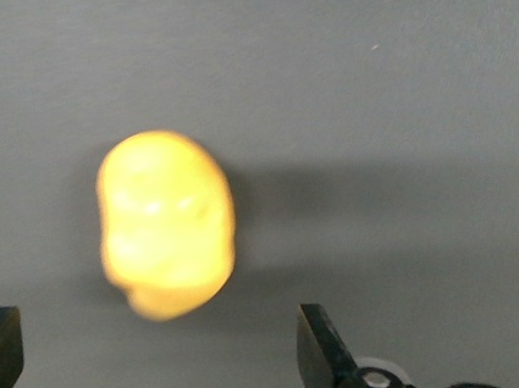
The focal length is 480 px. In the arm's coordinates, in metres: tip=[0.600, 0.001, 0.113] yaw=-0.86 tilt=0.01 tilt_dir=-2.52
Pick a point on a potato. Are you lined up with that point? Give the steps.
Potato: pixel (166, 225)
Where the gripper would land: (169, 275)
Error right in the image ≈ -0.001 m
Error up in the image ≈ 0.025 m
Image right, in the arm's axes = (cos(yaw), sin(yaw)) = (cos(-0.86), sin(-0.86)) = (0.652, -0.758)
Image up, in the arm's axes = (-sin(yaw), cos(yaw)) = (0.758, 0.652)
Move = error right × image right + error up × image up = -0.001 × (0.652, -0.758) + 0.025 × (0.758, 0.652) = (0.018, 0.017) m
Target = tip + move = (0.600, 0.001) + (0.018, 0.017) = (0.618, 0.018) m
Length of the move = √(0.018² + 0.017²) = 0.025 m
Lined up (within 0.02 m)? 0.025 ≥ 0.02, so no
